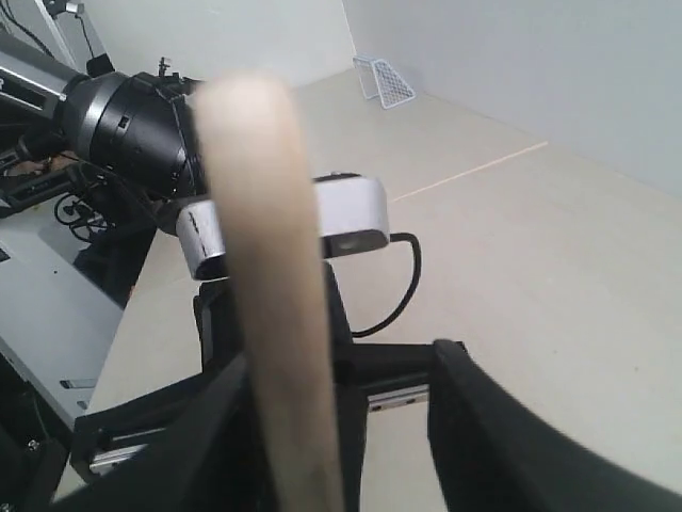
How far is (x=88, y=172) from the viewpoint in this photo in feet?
3.606

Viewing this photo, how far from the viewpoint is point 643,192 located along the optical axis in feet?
2.035

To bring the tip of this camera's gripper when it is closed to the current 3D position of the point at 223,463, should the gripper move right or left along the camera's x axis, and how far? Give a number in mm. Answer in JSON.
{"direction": "left", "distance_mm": 19}

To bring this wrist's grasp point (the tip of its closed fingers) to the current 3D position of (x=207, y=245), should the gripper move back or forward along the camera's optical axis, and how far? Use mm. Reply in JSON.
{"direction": "forward", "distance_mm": 70}

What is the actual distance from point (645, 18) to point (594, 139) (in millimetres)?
191

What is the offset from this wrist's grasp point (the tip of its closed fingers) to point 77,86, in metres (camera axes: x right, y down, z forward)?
(-0.138, -0.111, 0.157)

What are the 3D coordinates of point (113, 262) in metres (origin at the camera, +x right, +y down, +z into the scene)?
(-0.556, 0.067, 1.302)

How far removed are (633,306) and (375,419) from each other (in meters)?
0.247

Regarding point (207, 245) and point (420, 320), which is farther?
point (420, 320)

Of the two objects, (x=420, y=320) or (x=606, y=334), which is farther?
(x=420, y=320)

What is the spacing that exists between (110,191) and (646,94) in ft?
3.285

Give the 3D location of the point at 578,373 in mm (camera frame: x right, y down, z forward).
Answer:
(190, 110, 421)

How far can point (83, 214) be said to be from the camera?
121.5cm

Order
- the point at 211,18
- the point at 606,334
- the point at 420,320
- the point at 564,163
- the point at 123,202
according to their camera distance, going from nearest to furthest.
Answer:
1. the point at 606,334
2. the point at 420,320
3. the point at 564,163
4. the point at 123,202
5. the point at 211,18

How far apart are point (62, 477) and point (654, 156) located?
69.8cm

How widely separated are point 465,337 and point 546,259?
5.58 inches

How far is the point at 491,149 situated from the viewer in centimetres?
87.5

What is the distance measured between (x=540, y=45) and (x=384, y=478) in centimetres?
63.4

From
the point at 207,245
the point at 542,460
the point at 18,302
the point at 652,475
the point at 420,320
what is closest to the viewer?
the point at 542,460

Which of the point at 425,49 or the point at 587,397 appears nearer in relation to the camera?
the point at 587,397

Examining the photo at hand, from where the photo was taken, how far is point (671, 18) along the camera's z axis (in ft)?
1.679

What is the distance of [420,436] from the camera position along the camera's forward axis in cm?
41.6

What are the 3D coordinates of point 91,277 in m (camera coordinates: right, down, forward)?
(-0.621, 0.106, 1.325)

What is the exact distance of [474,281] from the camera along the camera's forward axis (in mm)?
573

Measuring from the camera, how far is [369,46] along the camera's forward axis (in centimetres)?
180.8

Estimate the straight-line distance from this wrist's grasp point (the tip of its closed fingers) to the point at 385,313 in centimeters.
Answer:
45.8

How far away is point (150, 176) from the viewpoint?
0.278 metres
